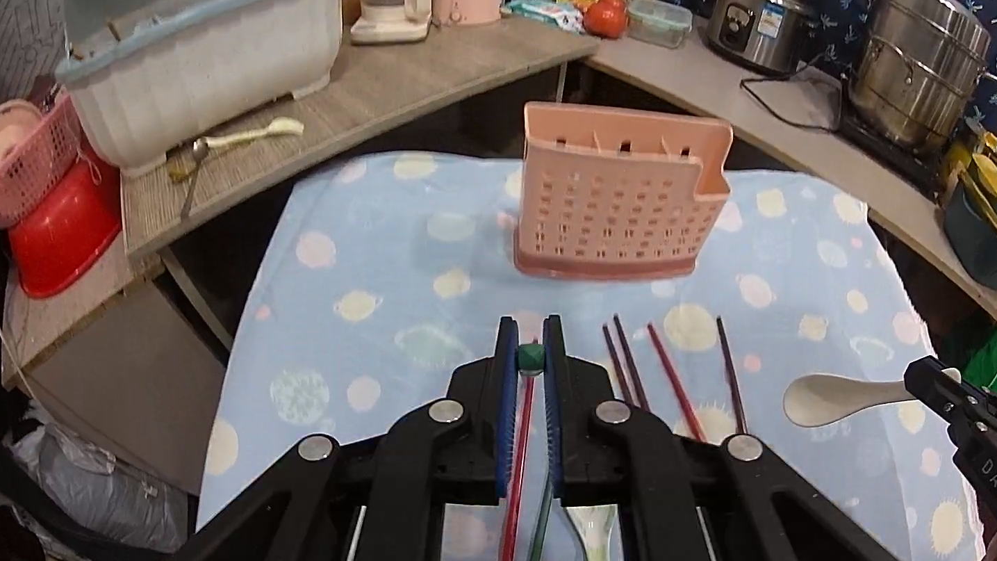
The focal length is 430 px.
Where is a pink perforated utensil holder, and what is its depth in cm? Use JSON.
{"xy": [624, 194], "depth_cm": 33.7}
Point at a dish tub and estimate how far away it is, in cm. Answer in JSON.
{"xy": [195, 55], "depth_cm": 34.5}
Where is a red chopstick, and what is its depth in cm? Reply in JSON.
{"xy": [670, 369], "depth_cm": 33.5}
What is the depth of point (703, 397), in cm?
31.9
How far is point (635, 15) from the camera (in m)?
0.841
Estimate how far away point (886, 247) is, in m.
0.548
